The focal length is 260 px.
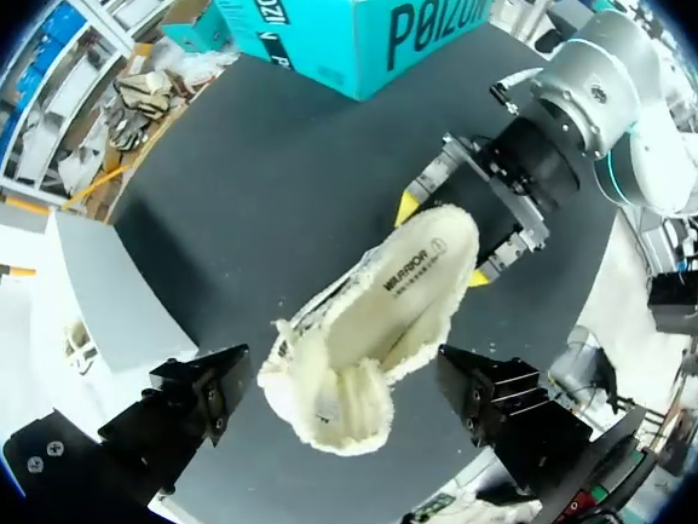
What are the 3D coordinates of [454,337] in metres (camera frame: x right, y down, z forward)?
(0.113, 0.080, 0.251)

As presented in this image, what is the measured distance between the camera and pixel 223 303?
0.267 meters

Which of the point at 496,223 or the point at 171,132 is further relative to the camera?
the point at 171,132

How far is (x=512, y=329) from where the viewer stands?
0.248m

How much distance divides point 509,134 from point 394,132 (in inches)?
6.29

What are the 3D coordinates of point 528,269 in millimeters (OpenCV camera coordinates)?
(216, 9, 254)

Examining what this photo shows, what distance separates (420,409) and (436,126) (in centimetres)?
33.7

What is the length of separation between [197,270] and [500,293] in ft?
1.169

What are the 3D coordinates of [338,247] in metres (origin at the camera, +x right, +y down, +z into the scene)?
(-0.011, -0.015, 0.267)

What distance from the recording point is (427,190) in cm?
22.1

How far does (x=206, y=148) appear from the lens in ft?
0.955

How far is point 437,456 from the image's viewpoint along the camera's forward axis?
23.5 cm

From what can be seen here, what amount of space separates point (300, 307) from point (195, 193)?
206mm

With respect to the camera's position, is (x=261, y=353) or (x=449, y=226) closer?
(x=449, y=226)

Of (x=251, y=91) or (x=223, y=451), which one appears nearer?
(x=223, y=451)

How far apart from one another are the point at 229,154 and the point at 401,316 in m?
0.285

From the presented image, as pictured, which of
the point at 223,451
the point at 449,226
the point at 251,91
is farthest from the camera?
the point at 251,91

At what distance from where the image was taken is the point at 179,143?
297mm

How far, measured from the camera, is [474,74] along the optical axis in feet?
0.935

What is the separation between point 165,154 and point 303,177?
245mm

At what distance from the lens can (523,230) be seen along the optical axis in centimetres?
18.6

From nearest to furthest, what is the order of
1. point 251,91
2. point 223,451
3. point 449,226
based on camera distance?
point 449,226, point 223,451, point 251,91

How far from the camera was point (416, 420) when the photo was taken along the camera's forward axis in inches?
9.56
